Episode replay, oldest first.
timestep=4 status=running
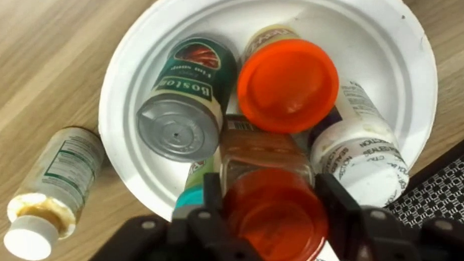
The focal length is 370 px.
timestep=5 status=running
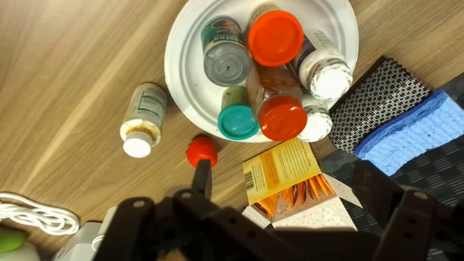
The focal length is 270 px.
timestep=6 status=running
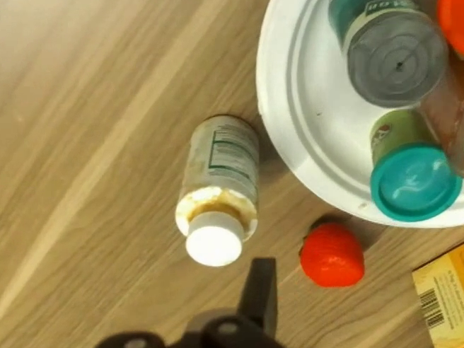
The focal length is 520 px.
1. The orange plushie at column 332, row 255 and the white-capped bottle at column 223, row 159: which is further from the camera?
the orange plushie
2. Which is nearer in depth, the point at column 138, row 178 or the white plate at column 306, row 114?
the white plate at column 306, row 114
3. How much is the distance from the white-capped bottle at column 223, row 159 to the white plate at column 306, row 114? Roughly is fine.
6cm
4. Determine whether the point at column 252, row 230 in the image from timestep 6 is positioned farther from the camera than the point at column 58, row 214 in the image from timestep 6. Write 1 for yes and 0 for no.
0
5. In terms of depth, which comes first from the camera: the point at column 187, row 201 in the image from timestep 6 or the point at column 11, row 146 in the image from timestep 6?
the point at column 187, row 201 in the image from timestep 6
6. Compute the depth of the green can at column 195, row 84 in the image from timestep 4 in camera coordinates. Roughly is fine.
19cm
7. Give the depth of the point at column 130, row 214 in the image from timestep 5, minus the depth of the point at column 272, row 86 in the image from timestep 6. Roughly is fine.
-18cm
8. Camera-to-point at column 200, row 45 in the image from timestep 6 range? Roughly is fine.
30cm
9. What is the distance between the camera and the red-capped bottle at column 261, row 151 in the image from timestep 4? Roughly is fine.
18cm
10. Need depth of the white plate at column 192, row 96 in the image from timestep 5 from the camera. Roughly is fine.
33cm
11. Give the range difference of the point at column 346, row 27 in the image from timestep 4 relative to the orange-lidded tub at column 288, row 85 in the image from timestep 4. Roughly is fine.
3cm
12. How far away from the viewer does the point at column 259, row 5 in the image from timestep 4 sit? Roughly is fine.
22cm
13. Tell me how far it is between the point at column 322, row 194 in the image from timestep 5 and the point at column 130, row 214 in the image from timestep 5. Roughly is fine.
32cm
